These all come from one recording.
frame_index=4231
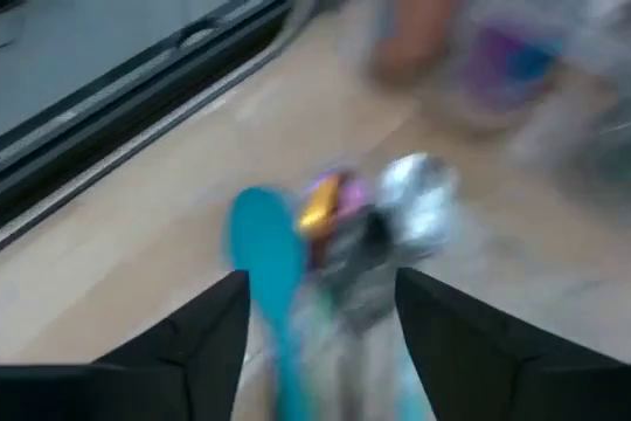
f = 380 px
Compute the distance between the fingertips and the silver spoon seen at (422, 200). 9.7cm.
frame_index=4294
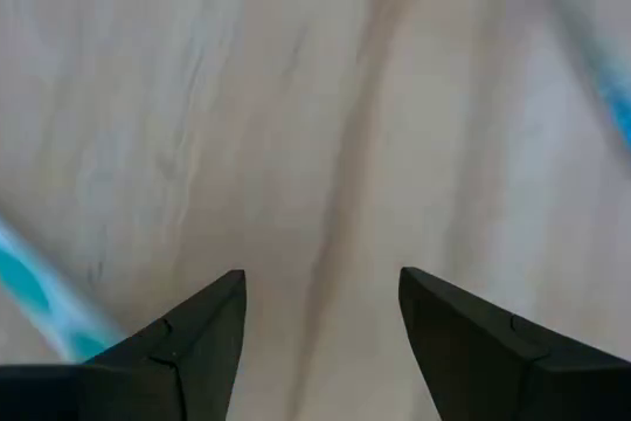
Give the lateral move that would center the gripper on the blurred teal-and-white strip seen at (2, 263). 8.5cm left.
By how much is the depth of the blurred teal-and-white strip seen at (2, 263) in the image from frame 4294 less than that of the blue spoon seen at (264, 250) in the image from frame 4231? 8.0cm.
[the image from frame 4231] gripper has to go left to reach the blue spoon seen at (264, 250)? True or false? True.
